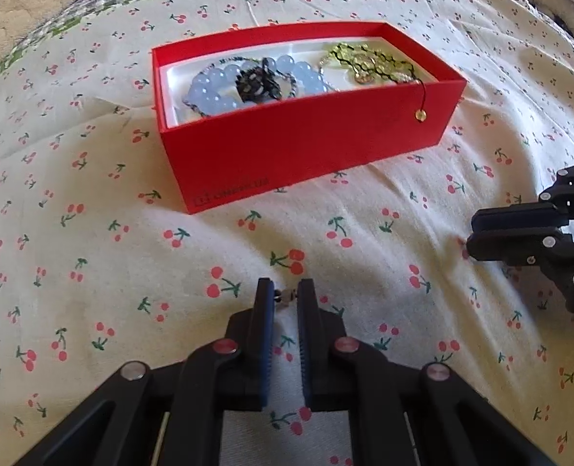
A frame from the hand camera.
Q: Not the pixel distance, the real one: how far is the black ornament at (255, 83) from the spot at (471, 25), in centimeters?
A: About 38.2 centimeters
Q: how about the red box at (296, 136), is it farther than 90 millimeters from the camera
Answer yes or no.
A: Yes
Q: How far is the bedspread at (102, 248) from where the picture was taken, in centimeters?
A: About 13.2 centimeters
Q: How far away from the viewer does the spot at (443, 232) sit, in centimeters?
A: About 15.2 centimeters
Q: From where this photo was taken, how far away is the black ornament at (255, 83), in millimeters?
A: About 139 millimeters
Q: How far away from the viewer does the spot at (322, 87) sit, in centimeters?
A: About 15.2 centimeters
